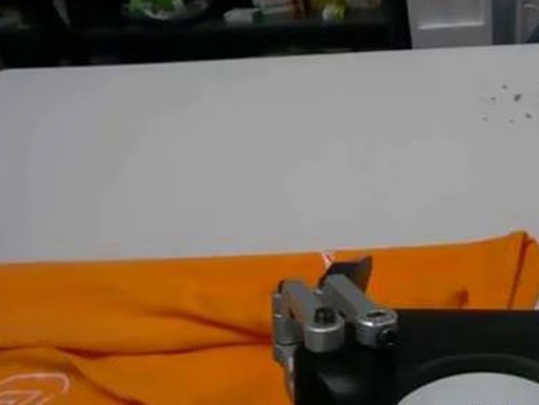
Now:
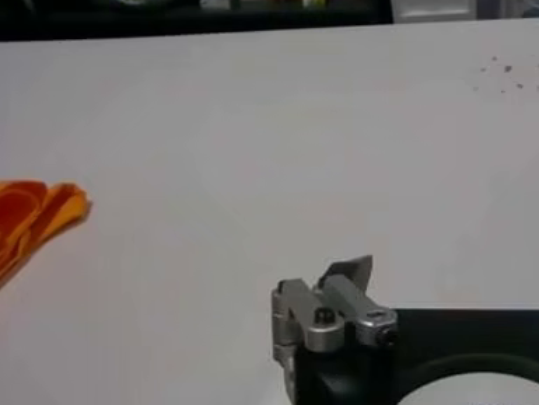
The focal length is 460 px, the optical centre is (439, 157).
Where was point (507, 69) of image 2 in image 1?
[517, 97]
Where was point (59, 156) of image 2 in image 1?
[95, 184]
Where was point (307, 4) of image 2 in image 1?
[326, 18]
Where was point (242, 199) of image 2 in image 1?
[263, 230]
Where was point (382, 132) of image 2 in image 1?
[395, 163]
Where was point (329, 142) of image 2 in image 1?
[344, 173]
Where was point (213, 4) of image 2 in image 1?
[236, 18]
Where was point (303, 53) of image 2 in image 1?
[321, 81]
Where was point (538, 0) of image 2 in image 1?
out of view
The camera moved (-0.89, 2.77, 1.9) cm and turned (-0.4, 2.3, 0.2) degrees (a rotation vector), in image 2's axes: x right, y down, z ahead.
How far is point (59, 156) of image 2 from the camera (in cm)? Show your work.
In image 1: (95, 184)
Lens distortion: small
Without the rotation = (95, 184) rotated by (0.4, -2.3, -0.2) degrees = (66, 183)
Disparity in y = 183 - 156 = 27 px
Pixels from centre = 183 - 157 = 26 px
Depth = (focal length * move down - pixels from centre * move ahead) / disparity = (460 * 2.77 - 26 * 1.9) / 27 = (1274.2 - 49.4) / 27 = 1224.8 / 27 = 45.4 cm
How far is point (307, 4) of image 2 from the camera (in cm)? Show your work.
In image 1: (326, 18)
Lens distortion: small
Without the rotation = (326, 18) rotated by (0.4, -2.3, -0.2) degrees = (305, 13)
Disparity in y = 13 - 4 = 9 px, too small to triangulate
Depth ≈ 173.0 cm
